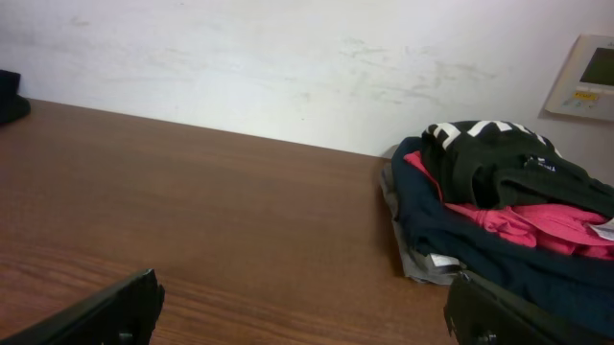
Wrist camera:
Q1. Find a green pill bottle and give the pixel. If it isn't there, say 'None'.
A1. None

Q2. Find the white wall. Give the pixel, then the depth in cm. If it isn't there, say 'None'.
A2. (x=241, y=57), 57.5 cm

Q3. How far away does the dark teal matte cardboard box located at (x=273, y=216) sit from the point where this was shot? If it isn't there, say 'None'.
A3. None

